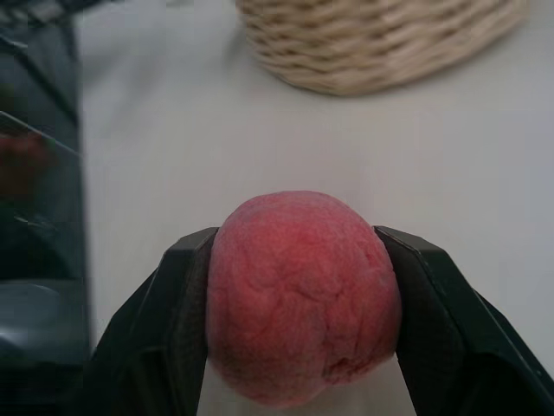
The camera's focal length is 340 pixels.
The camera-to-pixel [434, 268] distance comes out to 67 mm.
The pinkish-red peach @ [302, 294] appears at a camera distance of 67 mm.
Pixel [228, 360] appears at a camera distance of 69 mm.
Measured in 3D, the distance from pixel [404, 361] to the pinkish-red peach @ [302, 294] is 29 mm.
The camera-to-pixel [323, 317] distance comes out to 67 mm.
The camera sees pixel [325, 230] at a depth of 73 mm.
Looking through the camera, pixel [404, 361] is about 74 mm away.
